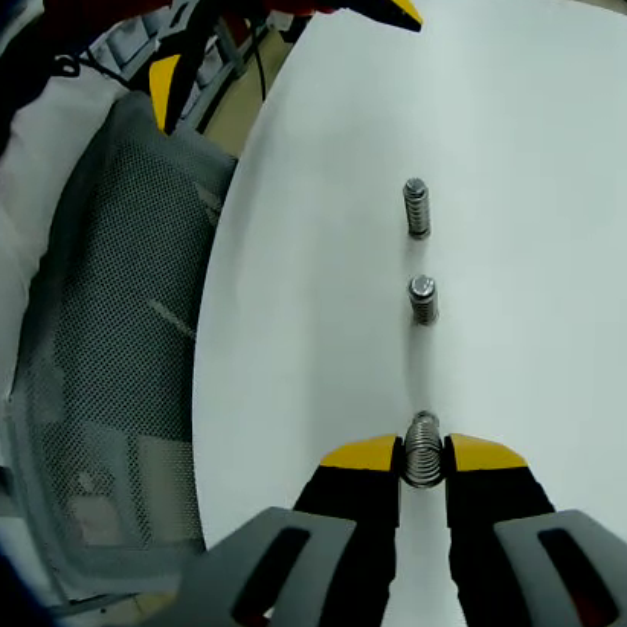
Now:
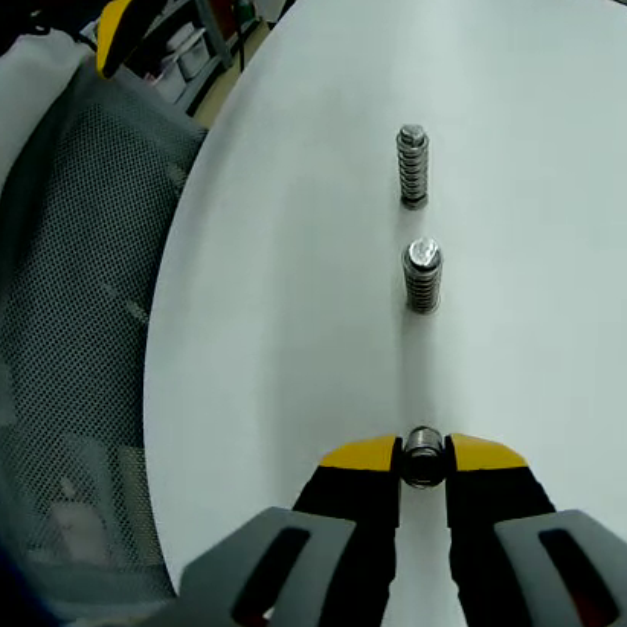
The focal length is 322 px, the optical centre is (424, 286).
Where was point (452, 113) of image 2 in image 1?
[452, 148]
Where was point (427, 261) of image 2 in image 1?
[426, 292]
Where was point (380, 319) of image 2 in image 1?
[392, 331]
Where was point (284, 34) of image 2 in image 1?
[299, 66]
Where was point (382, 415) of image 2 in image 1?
[393, 406]
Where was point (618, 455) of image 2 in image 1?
[588, 444]
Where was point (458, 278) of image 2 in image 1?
[454, 297]
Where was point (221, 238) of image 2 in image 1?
[258, 263]
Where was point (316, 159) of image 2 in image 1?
[336, 194]
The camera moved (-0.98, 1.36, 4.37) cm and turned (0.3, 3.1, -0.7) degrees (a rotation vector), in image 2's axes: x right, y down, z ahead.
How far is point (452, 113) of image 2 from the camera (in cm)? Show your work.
In image 1: (452, 148)
Lens distortion: too large to triangulate
Estimated depth ≈ 22.4 cm
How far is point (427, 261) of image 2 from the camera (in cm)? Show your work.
In image 1: (426, 292)
Lens distortion: small
Without the rotation = (426, 292) rotated by (-0.3, -3.1, 0.7) degrees = (408, 294)
Shift in y = 294 - 261 = 33 px
Pixels from centre = 294 - 286 = 8 px
Depth = (focal length · move down - pixels from centre · move ahead) / shift = (322 · 1.36 - 8 · 4.37) / 33 = (437.92 - 34.96) / 33 = 402.96 / 33 = 12.2 cm
